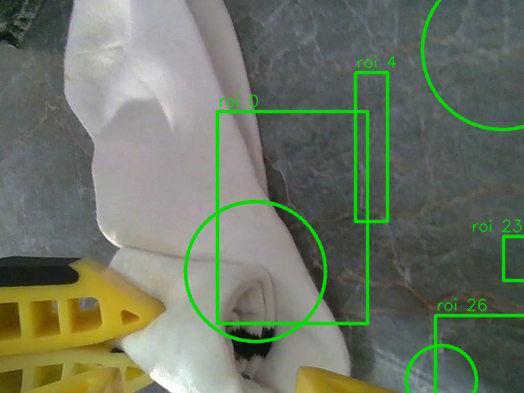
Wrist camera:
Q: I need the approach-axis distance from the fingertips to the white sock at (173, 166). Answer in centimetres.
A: around 7 centimeters
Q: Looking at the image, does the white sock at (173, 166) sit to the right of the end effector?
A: nope
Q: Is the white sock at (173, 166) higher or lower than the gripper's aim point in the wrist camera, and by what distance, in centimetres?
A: up: 3 centimeters
